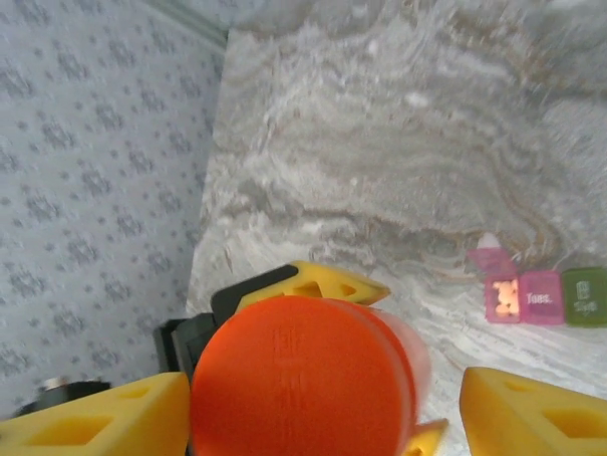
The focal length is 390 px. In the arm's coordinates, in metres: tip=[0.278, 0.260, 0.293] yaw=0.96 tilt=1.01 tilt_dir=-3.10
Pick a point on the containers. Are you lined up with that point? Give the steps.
Containers: at (547, 297)
Going straight down, the gripper lands at: (326, 390)
Error right in the image ~ -0.015 m (measured parallel to the ground, though from here the point appears right of the landing spot)
Error up in the image ~ 0.049 m
Image right, in the arm's axes = (cos(yaw), sin(yaw)) = (cos(0.96), sin(0.96)) = (0.574, 0.819)
Image up, in the arm's axes = (-sin(yaw), cos(yaw)) = (-0.819, 0.574)
Move = error right * image right + error up * image up = -0.015 * (0.574, 0.819) + 0.049 * (-0.819, 0.574) = (-0.049, 0.016) m
New position = tip + move = (0.278, 0.260) + (-0.049, 0.016) = (0.229, 0.276) m
Length of the move = sqrt((-0.049)**2 + 0.016**2) = 0.052 m
Lined up (within 0.02 m)? 0.052 >= 0.02, so no
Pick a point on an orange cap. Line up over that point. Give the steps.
Orange cap: at (301, 402)
Going straight down, the gripper lands at: (326, 390)
Error right in the image ~ 0.003 m
Error up in the image ~ -0.001 m
Image right, in the arm's axes = (cos(yaw), sin(yaw)) = (cos(0.96), sin(0.96)) = (0.574, 0.819)
Image up, in the arm's axes = (-sin(yaw), cos(yaw)) = (-0.819, 0.574)
Move = error right * image right + error up * image up = 0.003 * (0.574, 0.819) + (-0.001) * (-0.819, 0.574) = (0.003, 0.002) m
New position = tip + move = (0.278, 0.260) + (0.003, 0.002) = (0.281, 0.262) m
Length of the move = sqrt(0.003**2 + 0.002**2) = 0.004 m
Already lined up (within 0.02 m)? 0.004 < 0.02, so yes
